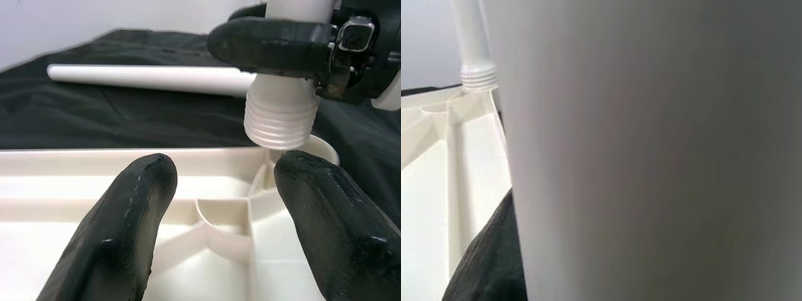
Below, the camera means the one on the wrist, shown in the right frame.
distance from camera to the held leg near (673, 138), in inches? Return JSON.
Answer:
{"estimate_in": 1.8}
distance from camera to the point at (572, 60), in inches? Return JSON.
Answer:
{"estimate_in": 1.8}
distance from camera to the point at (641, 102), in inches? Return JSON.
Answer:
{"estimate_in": 1.7}
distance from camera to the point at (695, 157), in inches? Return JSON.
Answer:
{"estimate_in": 1.9}
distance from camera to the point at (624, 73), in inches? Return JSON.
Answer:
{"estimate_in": 1.7}
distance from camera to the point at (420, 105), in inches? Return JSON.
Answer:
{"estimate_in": 16.3}
